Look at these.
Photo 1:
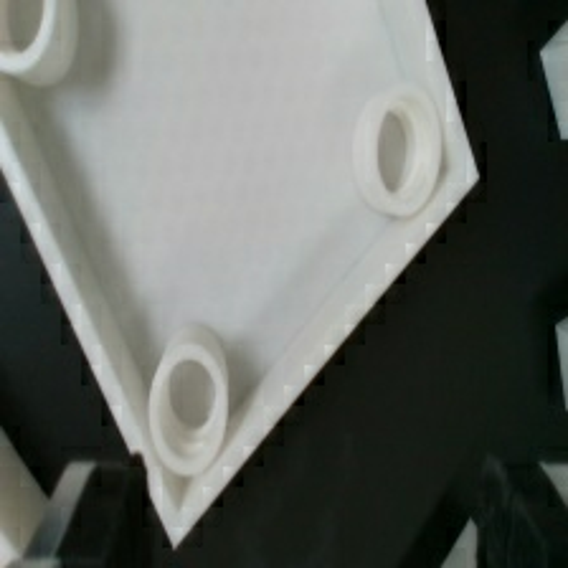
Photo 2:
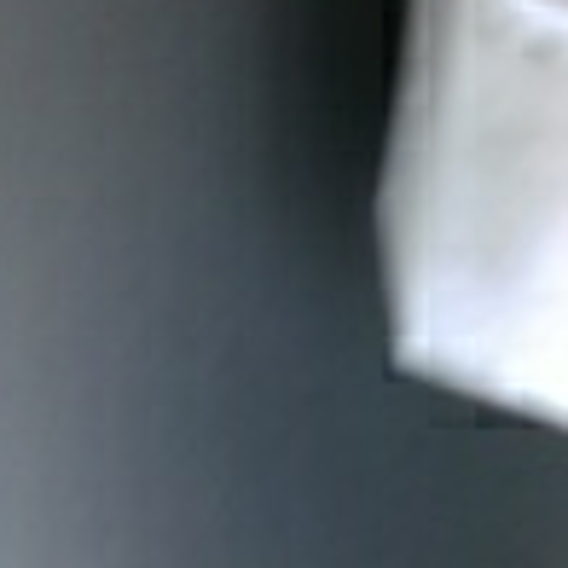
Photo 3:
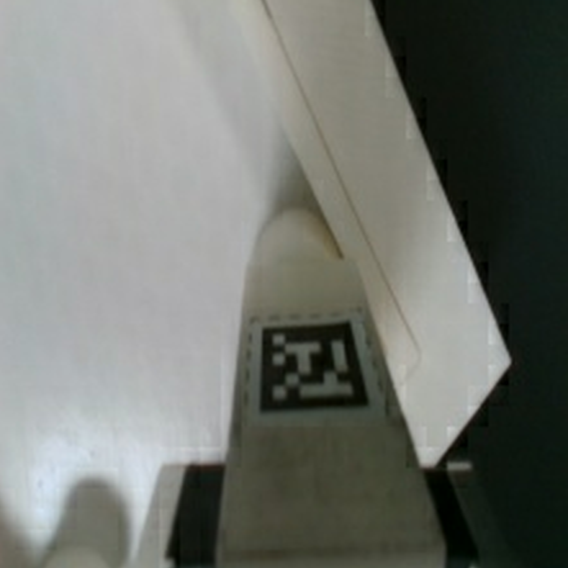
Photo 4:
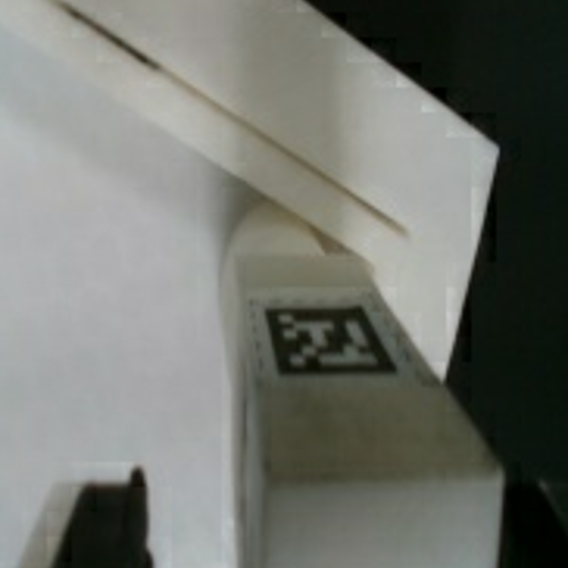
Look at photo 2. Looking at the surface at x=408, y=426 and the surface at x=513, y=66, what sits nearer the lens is the surface at x=513, y=66.
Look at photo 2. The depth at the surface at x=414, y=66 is 9.9 cm.
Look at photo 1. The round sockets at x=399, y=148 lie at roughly 19.5 cm from the camera.
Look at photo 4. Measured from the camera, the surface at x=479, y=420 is 17.9 cm away.
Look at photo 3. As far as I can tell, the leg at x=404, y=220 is 11.2 cm from the camera.
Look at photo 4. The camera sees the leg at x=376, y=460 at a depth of 6.8 cm.
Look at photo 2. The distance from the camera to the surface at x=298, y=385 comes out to 11.7 cm.
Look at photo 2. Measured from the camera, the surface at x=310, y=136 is 11.2 cm away.
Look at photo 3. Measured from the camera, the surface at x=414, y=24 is 12.8 cm away.
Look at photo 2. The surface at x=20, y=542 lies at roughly 12.1 cm from the camera.
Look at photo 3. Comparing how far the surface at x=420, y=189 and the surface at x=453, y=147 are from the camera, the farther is the surface at x=453, y=147.
